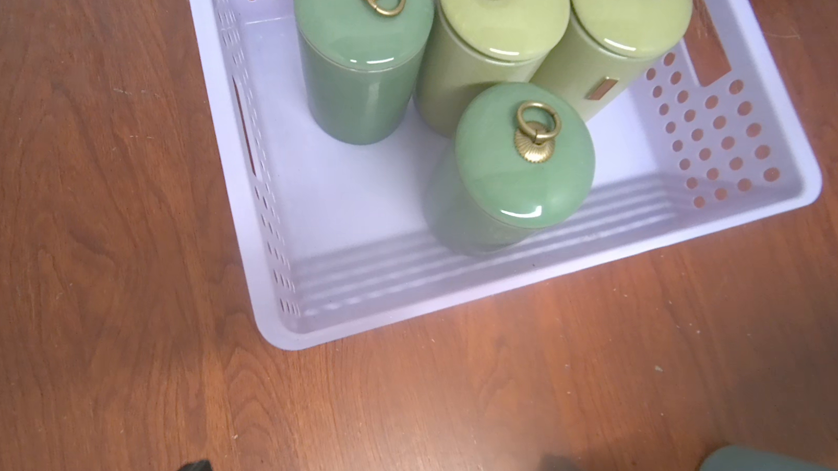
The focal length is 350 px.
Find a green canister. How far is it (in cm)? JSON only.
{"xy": [513, 175], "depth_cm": 18.1}
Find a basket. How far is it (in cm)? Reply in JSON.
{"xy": [704, 155], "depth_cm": 26.2}
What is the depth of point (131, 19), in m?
0.27
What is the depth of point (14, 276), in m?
0.24
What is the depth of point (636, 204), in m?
0.29
